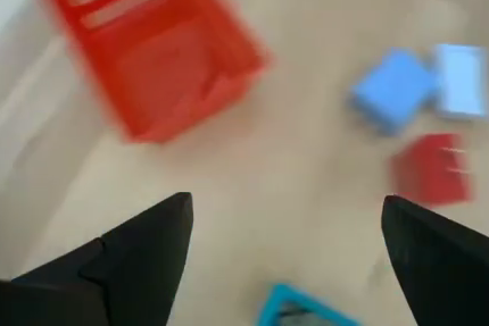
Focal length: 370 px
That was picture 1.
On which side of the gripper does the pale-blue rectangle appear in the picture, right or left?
right
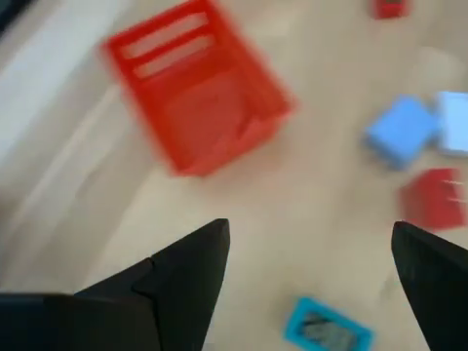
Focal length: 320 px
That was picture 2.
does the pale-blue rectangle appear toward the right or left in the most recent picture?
right
